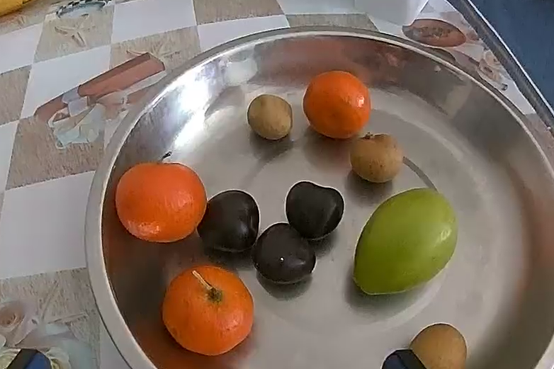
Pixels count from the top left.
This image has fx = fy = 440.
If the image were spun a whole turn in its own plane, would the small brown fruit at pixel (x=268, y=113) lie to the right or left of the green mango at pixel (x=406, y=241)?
left

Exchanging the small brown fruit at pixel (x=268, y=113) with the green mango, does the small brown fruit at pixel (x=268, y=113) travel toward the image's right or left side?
right

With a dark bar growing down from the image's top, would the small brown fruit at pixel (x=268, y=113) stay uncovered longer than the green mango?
no

